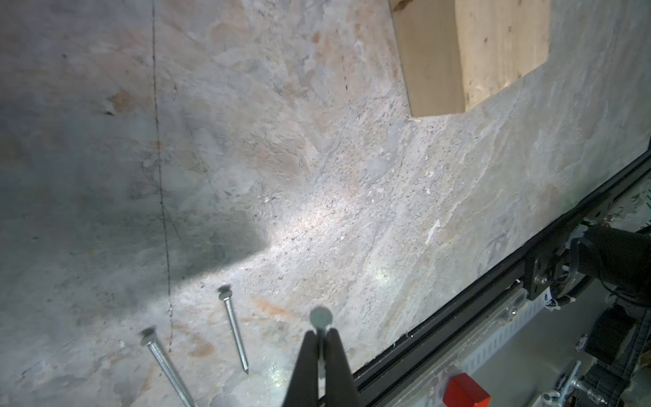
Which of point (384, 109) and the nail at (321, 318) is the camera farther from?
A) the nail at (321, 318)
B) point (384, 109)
B
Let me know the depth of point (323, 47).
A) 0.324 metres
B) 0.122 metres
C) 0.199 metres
B
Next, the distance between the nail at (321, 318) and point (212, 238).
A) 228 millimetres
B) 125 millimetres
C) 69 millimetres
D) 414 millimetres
C
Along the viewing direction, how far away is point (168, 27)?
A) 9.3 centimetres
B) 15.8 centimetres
A
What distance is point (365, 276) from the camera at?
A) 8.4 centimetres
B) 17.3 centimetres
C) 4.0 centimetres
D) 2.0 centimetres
B
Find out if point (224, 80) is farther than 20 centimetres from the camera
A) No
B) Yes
A
